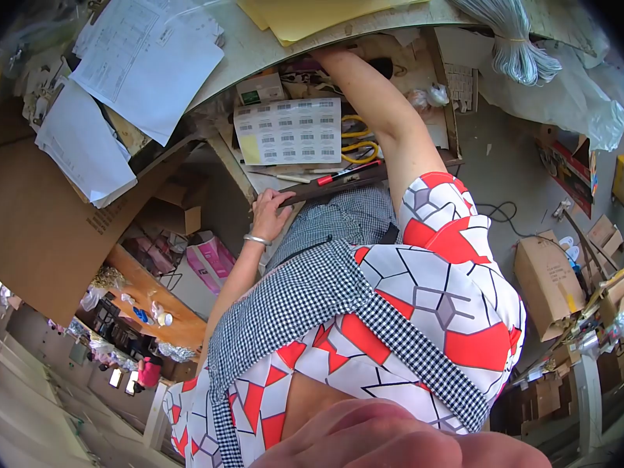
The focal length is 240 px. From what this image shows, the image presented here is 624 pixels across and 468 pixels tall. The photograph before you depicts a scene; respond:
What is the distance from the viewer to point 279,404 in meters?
0.165

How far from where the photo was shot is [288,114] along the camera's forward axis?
16.66 inches

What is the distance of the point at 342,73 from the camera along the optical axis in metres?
0.282

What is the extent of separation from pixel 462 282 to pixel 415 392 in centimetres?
8.2

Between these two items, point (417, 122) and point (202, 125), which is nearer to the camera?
point (417, 122)

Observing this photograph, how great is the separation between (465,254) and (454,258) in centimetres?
1.0

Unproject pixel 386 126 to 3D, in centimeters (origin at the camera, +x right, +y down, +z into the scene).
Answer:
(9.5, -13.8, 27.6)

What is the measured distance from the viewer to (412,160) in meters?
0.230

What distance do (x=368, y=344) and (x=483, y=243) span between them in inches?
5.07

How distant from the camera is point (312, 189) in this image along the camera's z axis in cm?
53.0

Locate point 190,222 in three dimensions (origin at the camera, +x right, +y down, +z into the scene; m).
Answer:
(-0.626, -0.068, 1.133)

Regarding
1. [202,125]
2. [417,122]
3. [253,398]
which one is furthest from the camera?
[202,125]

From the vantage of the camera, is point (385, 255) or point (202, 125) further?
point (202, 125)

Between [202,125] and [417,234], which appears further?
[202,125]

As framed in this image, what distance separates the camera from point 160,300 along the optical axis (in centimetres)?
117.5

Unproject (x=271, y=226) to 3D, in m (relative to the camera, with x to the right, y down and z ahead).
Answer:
(-0.082, -0.015, 0.488)

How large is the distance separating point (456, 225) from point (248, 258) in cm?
37.3

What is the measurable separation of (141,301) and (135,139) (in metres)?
1.273

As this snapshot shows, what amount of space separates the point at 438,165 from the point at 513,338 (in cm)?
18.2

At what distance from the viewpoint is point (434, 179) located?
211 mm

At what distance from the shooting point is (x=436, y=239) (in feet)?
0.600

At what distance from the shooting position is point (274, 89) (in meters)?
0.407

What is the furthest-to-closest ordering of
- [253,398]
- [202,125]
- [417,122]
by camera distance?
[202,125], [417,122], [253,398]
